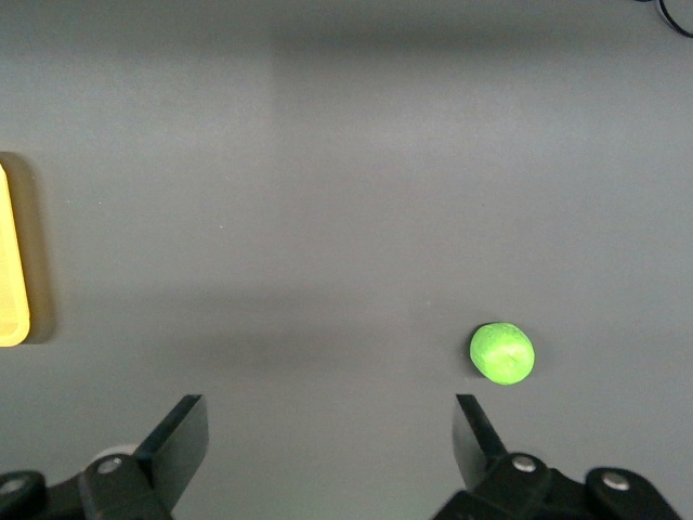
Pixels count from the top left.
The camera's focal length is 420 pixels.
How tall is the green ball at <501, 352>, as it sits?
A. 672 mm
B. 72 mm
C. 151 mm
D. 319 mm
B.
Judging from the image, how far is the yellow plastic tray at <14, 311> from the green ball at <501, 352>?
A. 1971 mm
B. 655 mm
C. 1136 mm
B.
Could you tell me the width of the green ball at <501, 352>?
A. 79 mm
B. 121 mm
A.
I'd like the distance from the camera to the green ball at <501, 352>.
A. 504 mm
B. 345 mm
A.
